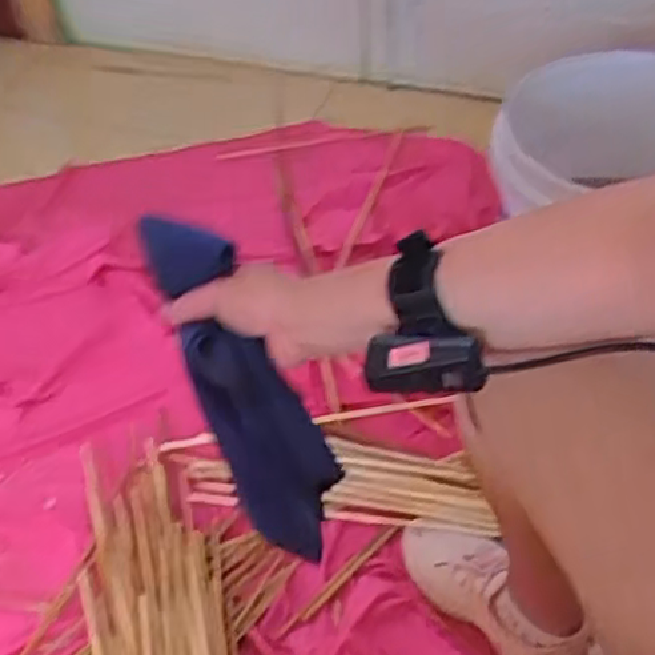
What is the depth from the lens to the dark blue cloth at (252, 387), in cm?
63.5
